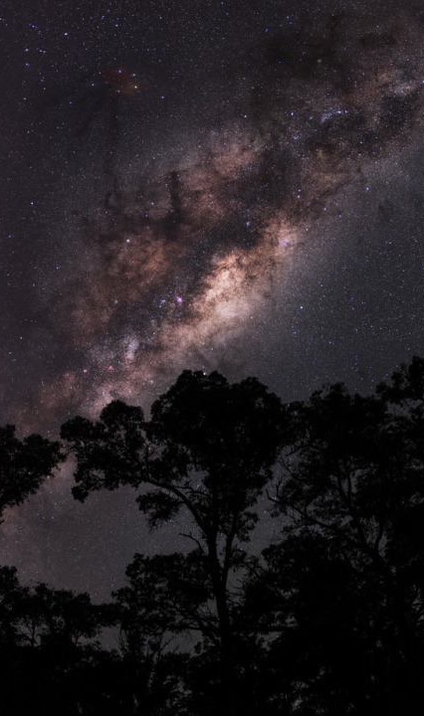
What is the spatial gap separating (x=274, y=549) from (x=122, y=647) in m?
9.60

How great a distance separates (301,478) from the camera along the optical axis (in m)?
19.0

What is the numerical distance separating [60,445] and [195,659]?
11.5m

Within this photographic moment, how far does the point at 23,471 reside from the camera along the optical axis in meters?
22.9

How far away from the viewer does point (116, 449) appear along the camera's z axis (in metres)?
18.7

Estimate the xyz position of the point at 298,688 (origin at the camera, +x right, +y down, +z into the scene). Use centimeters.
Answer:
(358, 1378, 2019)

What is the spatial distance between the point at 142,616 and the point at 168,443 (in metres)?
6.00

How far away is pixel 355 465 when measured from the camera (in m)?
18.3

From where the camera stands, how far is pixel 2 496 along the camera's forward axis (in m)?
22.2

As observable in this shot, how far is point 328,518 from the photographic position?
1855cm

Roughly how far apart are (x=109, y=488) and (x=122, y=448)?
63.6 inches

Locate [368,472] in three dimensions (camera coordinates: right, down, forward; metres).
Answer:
(5.76, 4.24, 17.84)

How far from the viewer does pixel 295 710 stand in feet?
107

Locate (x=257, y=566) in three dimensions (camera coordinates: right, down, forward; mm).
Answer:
(1635, 7552, 17541)

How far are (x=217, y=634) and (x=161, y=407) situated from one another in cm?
808

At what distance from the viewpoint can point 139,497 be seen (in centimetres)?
1869

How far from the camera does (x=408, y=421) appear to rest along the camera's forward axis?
18.1 metres

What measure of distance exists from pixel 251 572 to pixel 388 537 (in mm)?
4847
